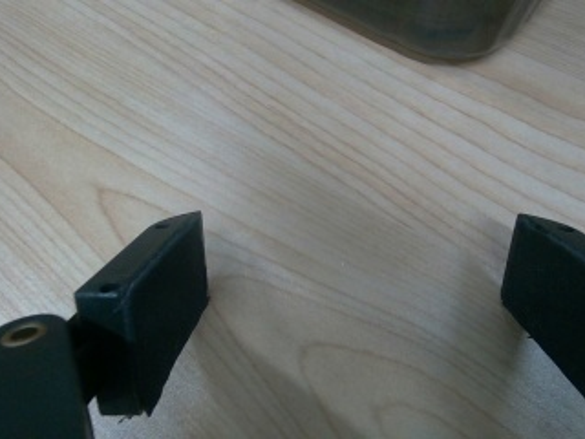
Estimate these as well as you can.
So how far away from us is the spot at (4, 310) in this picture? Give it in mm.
roughly 106 millimeters
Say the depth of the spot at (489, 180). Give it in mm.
roughly 116 millimeters
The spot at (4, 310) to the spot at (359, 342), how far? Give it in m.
roughly 0.091 meters
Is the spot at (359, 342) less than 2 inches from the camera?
no
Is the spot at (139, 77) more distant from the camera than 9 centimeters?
yes
